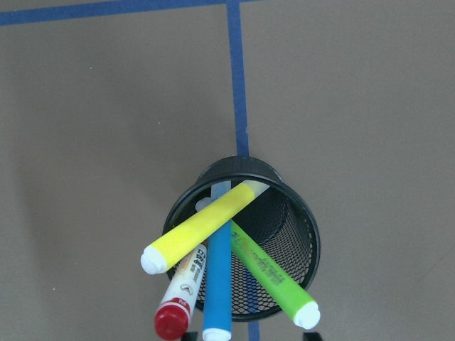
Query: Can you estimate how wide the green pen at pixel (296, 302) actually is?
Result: 0.6 in, roughly.
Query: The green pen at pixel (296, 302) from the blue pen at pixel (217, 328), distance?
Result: About 1.7 in, straight-line.
